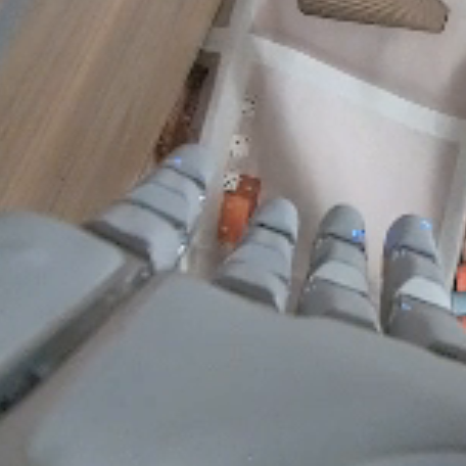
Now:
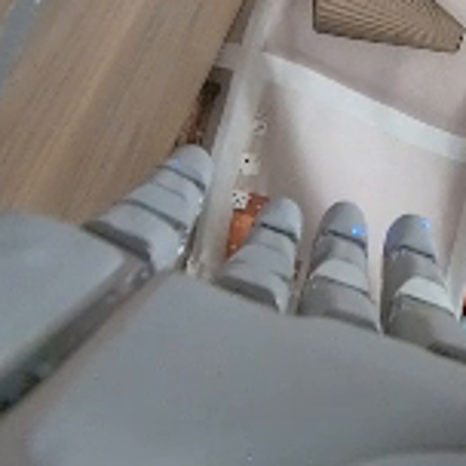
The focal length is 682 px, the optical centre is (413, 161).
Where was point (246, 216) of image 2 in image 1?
[238, 198]
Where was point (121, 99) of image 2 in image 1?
[113, 79]
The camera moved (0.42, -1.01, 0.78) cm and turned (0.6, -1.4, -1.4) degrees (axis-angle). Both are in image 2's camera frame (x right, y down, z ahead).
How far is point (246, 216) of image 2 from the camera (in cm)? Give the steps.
Match in image 1: (238, 198)
Lens distortion: small, but non-square pixels can throw off triangulation
Depth: about 49.6 cm
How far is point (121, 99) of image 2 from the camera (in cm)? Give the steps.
Match in image 1: (113, 79)
Lens distortion: small, but non-square pixels can throw off triangulation
Depth: about 35.7 cm
